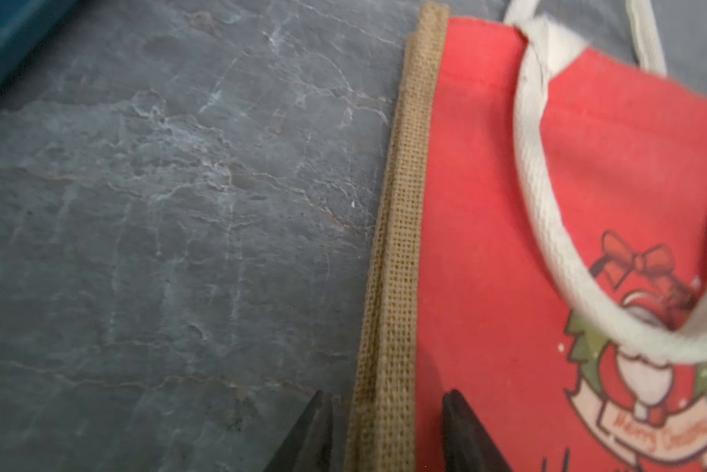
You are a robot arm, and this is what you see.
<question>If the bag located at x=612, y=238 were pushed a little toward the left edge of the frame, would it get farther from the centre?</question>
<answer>no</answer>
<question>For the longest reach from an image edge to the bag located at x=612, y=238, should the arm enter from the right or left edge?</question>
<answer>left</answer>
